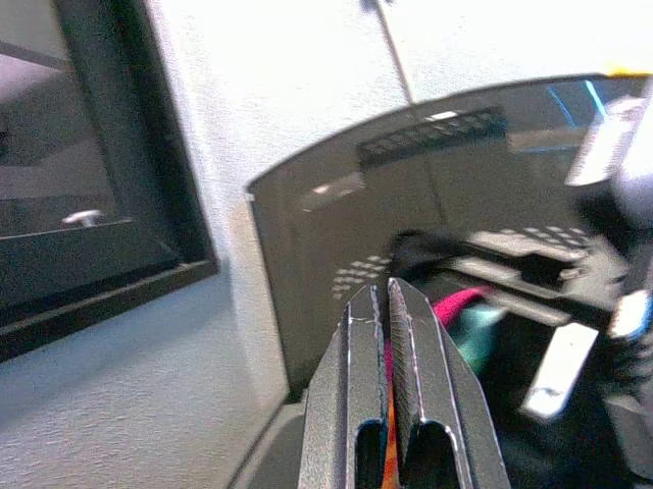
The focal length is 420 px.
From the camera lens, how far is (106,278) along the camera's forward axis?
443 mm

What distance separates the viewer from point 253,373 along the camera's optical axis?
645 mm

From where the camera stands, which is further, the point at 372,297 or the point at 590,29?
the point at 590,29

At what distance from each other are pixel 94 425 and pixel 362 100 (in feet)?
1.659

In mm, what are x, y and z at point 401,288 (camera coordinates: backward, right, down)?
(-98, 17, 11)

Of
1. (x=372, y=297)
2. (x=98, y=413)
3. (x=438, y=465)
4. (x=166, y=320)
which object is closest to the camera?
(x=438, y=465)

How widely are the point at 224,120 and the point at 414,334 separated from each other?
0.598 metres

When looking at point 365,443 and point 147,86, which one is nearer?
point 365,443

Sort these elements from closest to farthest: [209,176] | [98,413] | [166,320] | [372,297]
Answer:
1. [372,297]
2. [98,413]
3. [166,320]
4. [209,176]

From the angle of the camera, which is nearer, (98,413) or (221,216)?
(98,413)

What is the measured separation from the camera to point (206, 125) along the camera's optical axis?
62.0 centimetres

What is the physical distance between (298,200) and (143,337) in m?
0.234

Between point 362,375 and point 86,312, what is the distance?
1.315ft

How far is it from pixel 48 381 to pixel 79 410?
4.2 centimetres

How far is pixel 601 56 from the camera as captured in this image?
521mm

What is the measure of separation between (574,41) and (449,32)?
0.515ft

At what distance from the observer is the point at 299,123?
606 millimetres

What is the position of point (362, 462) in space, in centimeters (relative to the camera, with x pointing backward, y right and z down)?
(-6.9, 0.5, 3.7)

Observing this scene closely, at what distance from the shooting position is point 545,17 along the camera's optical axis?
20.85 inches

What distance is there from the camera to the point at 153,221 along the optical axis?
53.5cm

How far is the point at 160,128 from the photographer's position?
0.566 meters

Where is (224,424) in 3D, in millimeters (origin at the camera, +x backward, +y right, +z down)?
(-556, -141, 243)

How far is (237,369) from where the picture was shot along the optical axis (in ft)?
2.002
